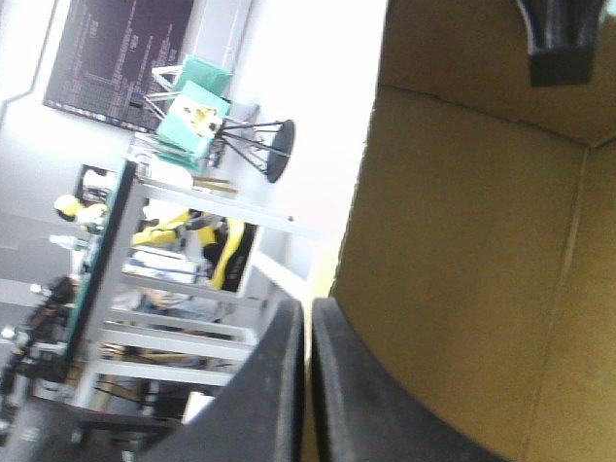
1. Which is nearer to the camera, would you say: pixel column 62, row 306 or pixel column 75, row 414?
Pixel column 75, row 414
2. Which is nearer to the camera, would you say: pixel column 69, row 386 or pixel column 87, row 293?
Pixel column 87, row 293
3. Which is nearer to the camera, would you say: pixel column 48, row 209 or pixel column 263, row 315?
Pixel column 263, row 315
